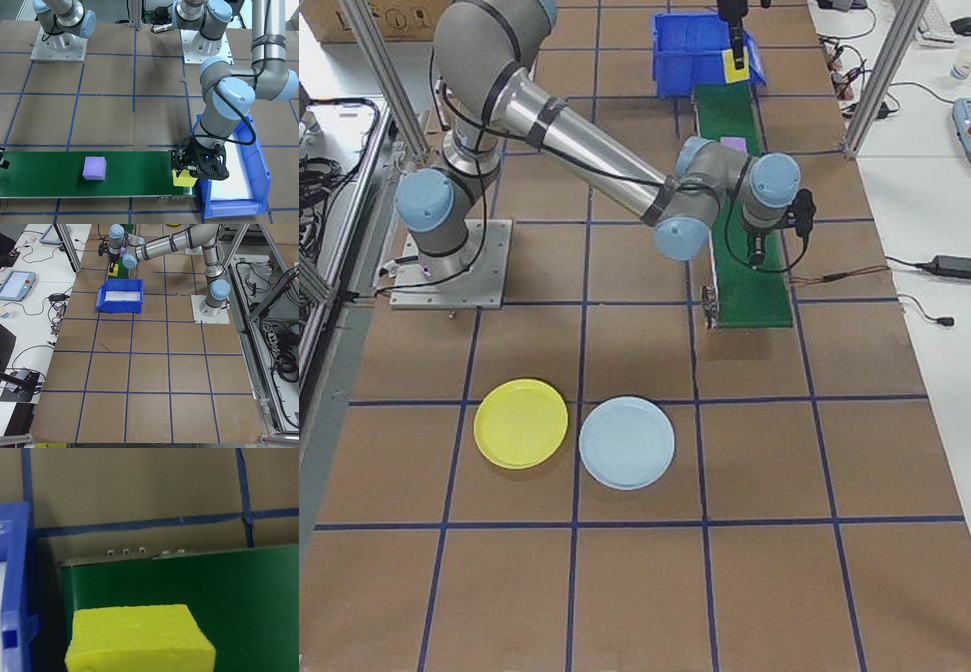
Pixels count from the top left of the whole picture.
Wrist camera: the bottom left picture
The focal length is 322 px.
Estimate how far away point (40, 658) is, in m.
0.319
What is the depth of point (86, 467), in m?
0.350
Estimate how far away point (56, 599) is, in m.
0.329
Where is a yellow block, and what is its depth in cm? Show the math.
Pixel: (140, 658)
Opposite edges: (65, 660), (215, 660)
Apparent span = 215 − 65 = 150 px
Real span ≈ 5.8 cm
Depth = focal length × real span ÷ apparent span = 322 × 5.8 ÷ 150 = 12.5 cm
